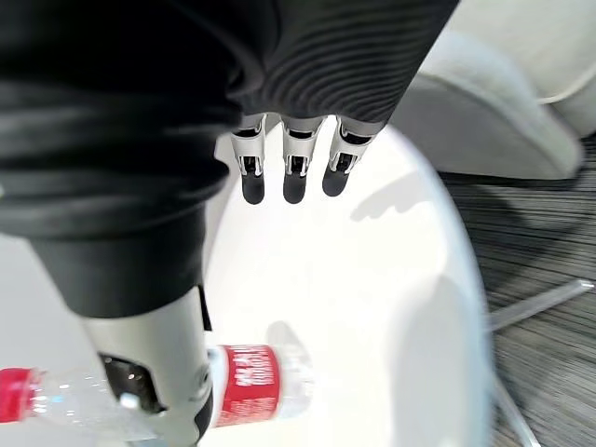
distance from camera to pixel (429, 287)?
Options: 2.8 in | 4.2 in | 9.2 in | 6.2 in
6.2 in
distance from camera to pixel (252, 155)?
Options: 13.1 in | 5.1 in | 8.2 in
5.1 in
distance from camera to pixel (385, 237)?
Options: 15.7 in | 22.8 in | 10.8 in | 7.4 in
7.4 in
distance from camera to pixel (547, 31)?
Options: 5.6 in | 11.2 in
11.2 in
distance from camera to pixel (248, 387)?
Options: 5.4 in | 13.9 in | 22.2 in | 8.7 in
8.7 in
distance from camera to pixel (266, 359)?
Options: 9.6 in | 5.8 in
9.6 in
